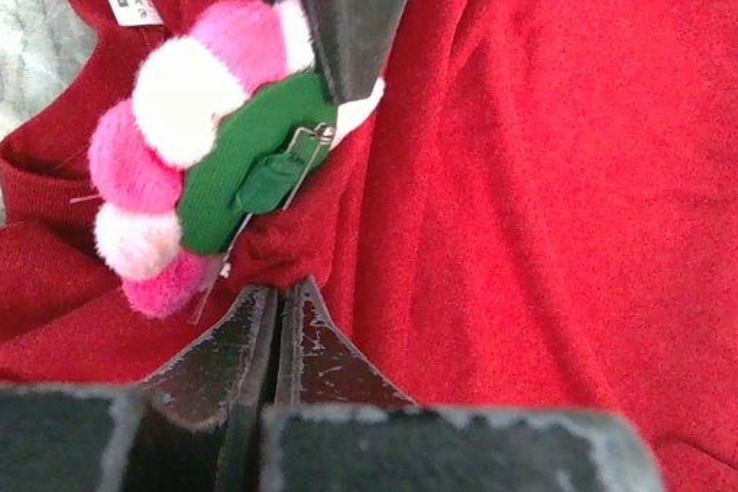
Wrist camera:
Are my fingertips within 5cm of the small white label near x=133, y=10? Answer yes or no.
No

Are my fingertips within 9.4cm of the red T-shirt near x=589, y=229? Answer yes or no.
No

